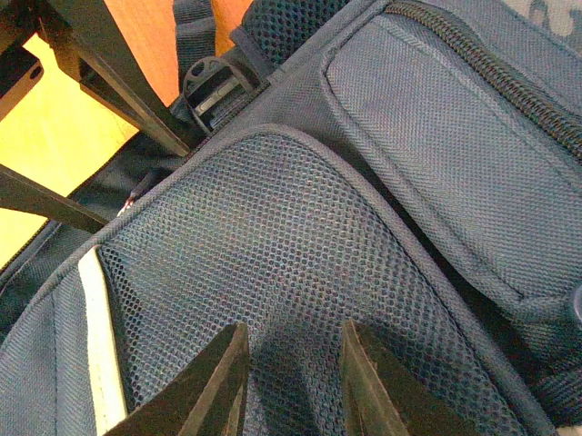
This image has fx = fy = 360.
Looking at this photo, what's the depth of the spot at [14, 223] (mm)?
around 241 mm

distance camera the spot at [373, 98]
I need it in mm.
around 115 mm

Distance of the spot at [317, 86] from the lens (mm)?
around 134 mm

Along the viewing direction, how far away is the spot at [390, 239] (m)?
around 0.10 m

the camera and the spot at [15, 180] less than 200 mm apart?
yes

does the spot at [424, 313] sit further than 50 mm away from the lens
yes

